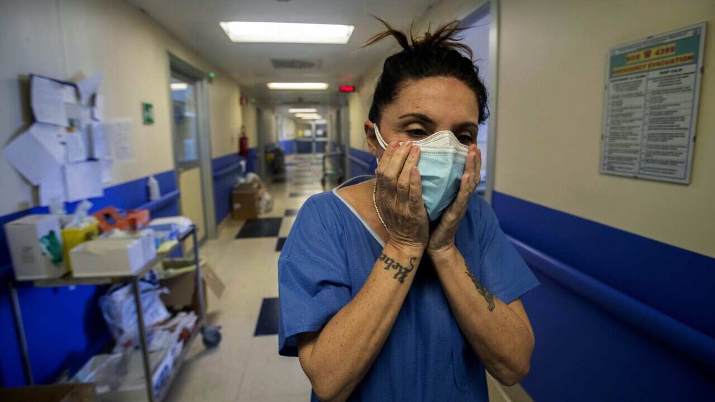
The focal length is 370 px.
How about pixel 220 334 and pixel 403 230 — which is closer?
pixel 403 230

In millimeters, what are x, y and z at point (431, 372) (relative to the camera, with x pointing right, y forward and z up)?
(152, 756, -353)

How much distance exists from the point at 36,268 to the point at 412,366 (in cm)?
164

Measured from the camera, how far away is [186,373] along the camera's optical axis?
7.23ft

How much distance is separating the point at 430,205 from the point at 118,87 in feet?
9.09

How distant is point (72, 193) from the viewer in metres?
1.99

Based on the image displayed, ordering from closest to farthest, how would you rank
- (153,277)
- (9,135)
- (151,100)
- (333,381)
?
1. (333,381)
2. (9,135)
3. (153,277)
4. (151,100)

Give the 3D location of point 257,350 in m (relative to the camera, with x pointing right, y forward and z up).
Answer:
(-0.65, 2.41, -0.98)

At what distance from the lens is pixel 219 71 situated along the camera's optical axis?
545cm

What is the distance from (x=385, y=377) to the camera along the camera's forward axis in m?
0.75

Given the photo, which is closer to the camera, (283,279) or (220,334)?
(283,279)

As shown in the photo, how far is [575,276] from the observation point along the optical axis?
1380 mm

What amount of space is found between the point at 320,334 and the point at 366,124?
50 cm

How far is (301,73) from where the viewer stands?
5.91 metres

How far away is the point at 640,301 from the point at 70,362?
267 cm

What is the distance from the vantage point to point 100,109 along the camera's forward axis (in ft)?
7.52

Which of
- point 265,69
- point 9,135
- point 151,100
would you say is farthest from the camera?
point 265,69

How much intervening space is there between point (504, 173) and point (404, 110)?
1.38m

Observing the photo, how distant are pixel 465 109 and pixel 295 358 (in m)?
2.00

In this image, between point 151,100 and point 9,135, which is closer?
point 9,135

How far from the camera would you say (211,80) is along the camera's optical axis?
4969mm

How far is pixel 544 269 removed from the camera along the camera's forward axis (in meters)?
1.58

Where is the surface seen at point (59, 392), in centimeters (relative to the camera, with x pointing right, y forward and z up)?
(-109, 135, -70)
